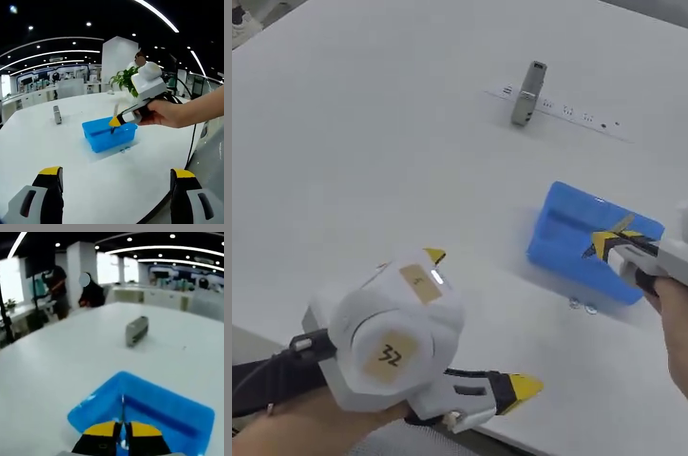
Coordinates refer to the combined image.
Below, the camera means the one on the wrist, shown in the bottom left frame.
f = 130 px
[request] Q: distance between the spot at [119, 348] and the spot at [126, 290]?
[1] 138.3cm
[2] 293.0cm
[reply] 2
[request] From the camera, how far is the spot at [50, 314]?
[1] 402.9cm
[2] 200.8cm
[reply] 2
[request] Quick check: how far is the spot at [106, 245] from the spot at [191, 401]?
[1] 130.2cm
[2] 249.1cm
[3] 476.7cm
[reply] 3
[request] Quick one: depth of the spot at [119, 348]?
[1] 63.0cm
[2] 40.1cm
[reply] 2
[request] which of the spot at [126, 290] and the spot at [40, 415] does the camera see from farther away
[1] the spot at [126, 290]
[2] the spot at [40, 415]
[reply] 1
[request] How far from the spot at [128, 409] is the spot at [40, 415]?
[1] 24.1cm
[2] 16.9cm
[reply] 2
[request] which one closer to camera, the spot at [106, 245] or the spot at [191, 401]?
[1] the spot at [191, 401]
[2] the spot at [106, 245]
[reply] 1
[request] Tell me the distance from the viewpoint to the spot at [128, 409].
[1] 20.5cm
[2] 34.3cm
[reply] 1
